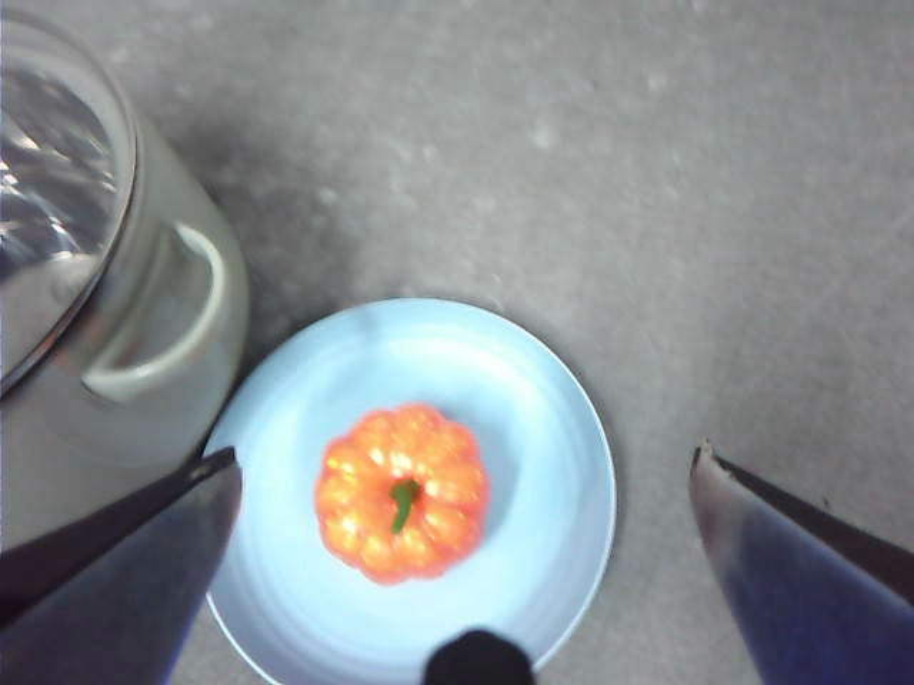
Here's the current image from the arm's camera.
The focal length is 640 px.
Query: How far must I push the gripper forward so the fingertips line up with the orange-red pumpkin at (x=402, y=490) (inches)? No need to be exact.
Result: 5 inches
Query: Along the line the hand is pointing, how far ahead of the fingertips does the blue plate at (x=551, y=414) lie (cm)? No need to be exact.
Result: 19 centimetres
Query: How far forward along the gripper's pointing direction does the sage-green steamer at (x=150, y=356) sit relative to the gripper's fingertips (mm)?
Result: 120 millimetres
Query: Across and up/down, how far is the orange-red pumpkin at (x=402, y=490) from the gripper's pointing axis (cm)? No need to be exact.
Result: 3 centimetres to the left, then 9 centimetres down
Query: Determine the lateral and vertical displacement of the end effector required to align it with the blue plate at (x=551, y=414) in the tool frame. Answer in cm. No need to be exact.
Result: 4 centimetres to the right, then 9 centimetres down
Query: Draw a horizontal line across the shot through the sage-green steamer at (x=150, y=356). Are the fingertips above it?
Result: no
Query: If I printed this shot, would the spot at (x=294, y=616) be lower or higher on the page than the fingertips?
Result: lower
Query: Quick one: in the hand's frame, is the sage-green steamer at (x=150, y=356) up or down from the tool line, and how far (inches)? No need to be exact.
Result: 1 inch down
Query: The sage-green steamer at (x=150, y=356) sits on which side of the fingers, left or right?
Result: left
